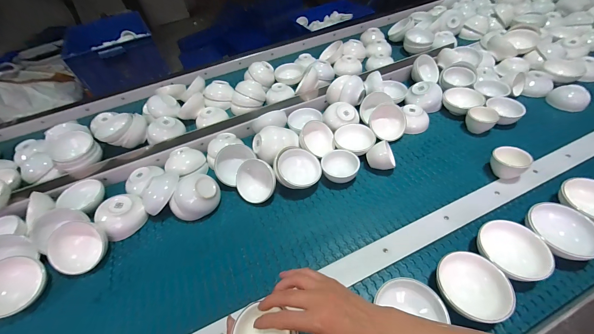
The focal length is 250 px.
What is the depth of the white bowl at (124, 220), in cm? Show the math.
Edges: (103, 229), (141, 199)
Real size ≈ 12.3 cm
Size in pixels = sqrt((141 - 103)^2 + (229 - 199)^2) = 48 px
Depth = focal length * real size / size in pixels = 250 * 12.3 / 48 = 64.1 cm
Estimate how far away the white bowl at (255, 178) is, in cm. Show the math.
Edges: (255, 158), (255, 204)
Real size ≈ 12.1 cm
Size in pixels = 204 - 158 = 46 px
Depth = focal length * real size / size in pixels = 250 * 12.1 / 46 = 65.8 cm
